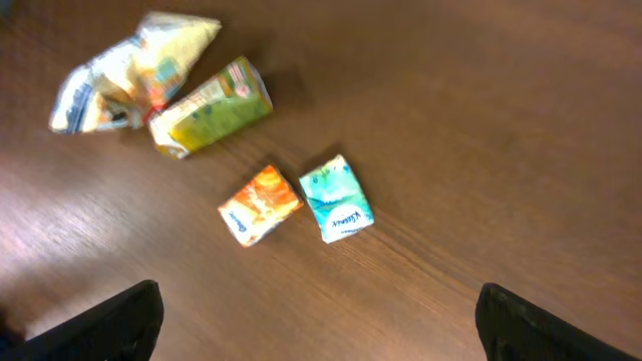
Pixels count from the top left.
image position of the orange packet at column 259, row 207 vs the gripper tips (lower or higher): higher
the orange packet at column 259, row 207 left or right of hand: left
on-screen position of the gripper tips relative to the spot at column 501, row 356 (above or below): above
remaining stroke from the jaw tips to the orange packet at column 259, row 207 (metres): 0.22
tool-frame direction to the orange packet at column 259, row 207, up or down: down
